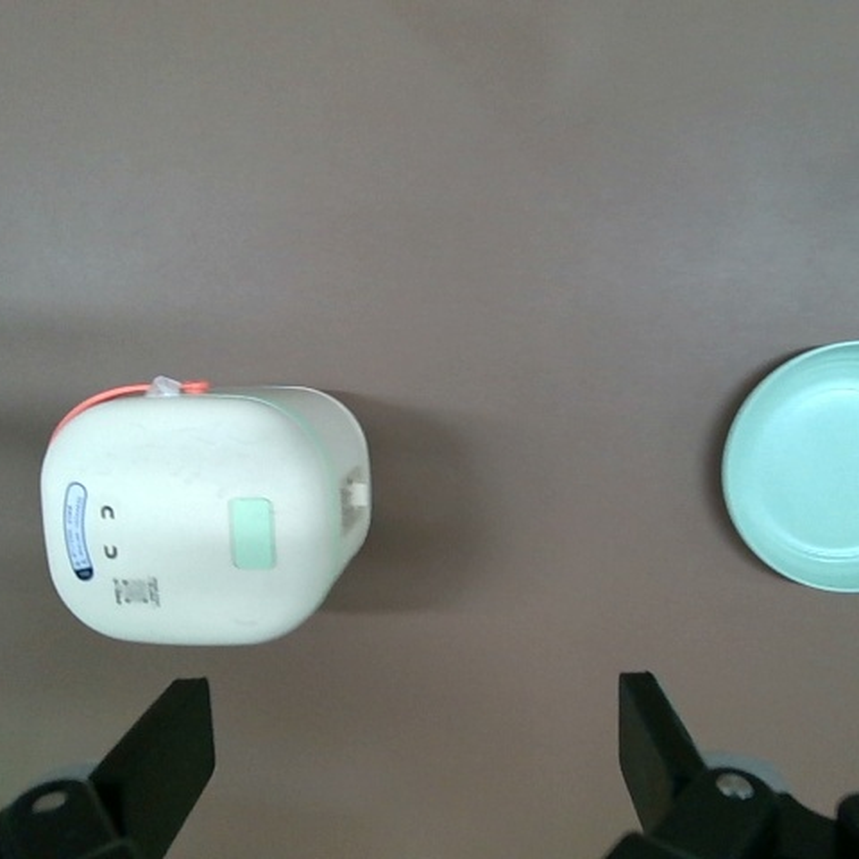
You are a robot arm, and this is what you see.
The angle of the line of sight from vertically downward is 11 degrees.
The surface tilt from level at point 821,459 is 1 degree.
